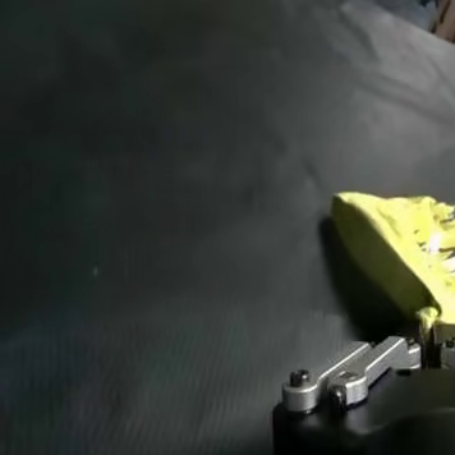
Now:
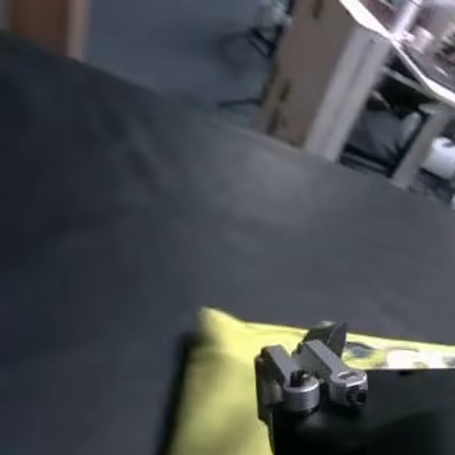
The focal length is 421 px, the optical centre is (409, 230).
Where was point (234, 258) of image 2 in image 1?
out of view
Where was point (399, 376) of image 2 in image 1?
on the gripper
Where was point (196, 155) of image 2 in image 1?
out of view
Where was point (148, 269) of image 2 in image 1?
out of view
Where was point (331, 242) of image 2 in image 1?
out of view
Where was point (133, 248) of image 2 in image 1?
out of view
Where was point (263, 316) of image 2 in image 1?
out of view
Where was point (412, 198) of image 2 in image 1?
out of view
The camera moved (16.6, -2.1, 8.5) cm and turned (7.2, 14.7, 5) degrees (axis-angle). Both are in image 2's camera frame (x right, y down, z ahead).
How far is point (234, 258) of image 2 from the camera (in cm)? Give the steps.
In image 1: out of view, so can't triangulate
Estimated depth: about 36.1 cm
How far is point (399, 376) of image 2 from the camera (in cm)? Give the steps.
In image 1: it moves with the camera, so can't triangulate
Estimated depth: about 17.6 cm
